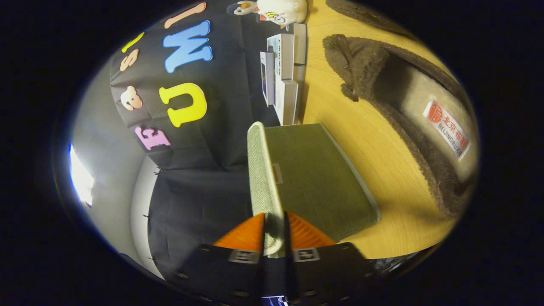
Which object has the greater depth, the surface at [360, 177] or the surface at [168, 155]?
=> surface at [168, 155]
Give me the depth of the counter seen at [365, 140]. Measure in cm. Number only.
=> 19.7
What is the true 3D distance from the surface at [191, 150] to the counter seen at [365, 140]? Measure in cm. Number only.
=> 117.7
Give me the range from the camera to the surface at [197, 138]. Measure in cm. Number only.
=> 92.5
